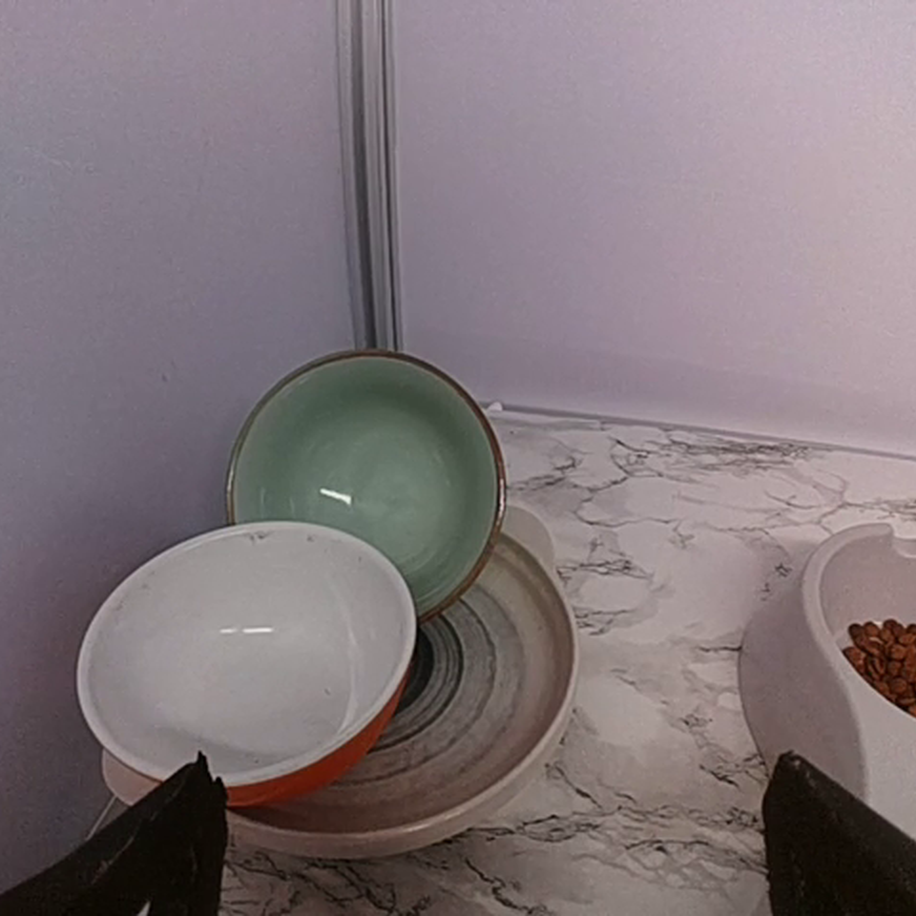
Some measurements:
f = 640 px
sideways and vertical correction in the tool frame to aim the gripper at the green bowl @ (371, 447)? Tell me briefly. You'd move 5.4 centimeters to the left and 2.4 centimeters down.
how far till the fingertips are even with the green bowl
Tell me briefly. I'd say 20.5 centimeters.
